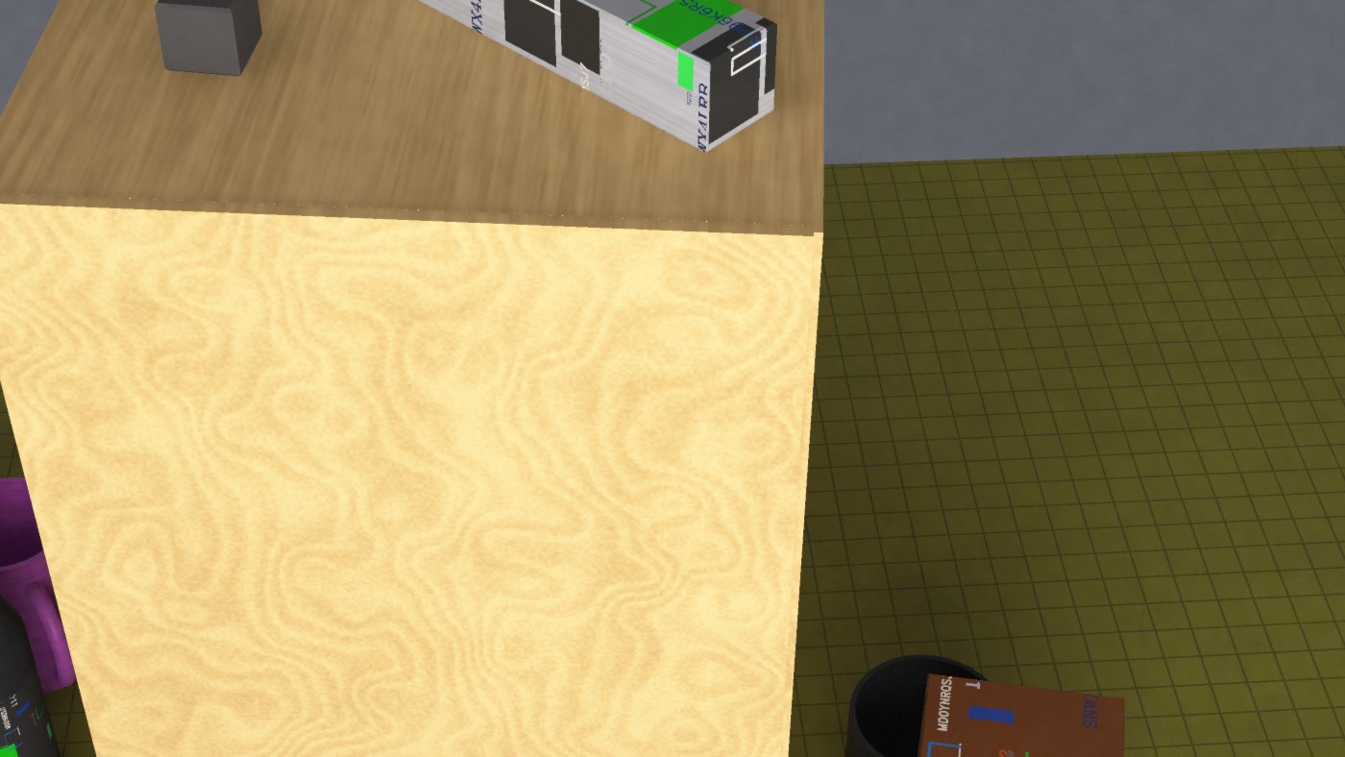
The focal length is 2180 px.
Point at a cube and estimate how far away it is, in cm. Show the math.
Location: (207, 35)
Edges: (159, 37), (259, 37)
Span in the image = 259 - 159 = 100 px
True span ≈ 4.0 cm
Distance from the camera = focal length · true span / span in the image = 2180 · 4.0 / 100 = 87.2 cm
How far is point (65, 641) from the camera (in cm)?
123.2
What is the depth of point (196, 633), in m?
0.953
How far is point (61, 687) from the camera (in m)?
1.298
